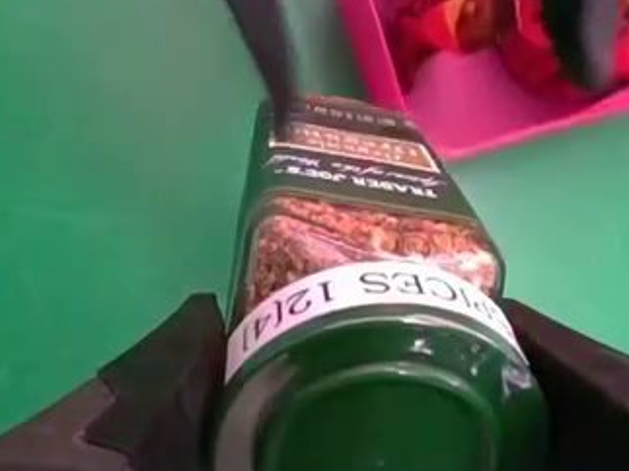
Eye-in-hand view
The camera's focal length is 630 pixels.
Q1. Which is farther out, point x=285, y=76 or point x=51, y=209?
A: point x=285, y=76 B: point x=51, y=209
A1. B: point x=51, y=209

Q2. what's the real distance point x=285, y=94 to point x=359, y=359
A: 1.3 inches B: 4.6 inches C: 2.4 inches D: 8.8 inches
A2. C: 2.4 inches

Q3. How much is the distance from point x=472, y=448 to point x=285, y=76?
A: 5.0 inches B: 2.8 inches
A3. B: 2.8 inches

